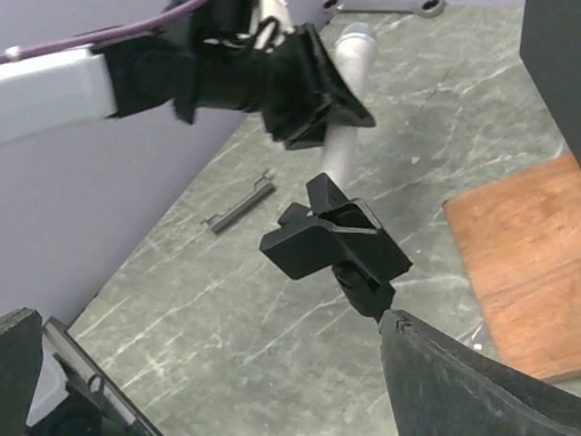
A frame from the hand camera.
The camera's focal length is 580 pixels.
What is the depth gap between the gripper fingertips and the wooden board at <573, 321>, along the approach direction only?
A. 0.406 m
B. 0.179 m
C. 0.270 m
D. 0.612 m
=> B.
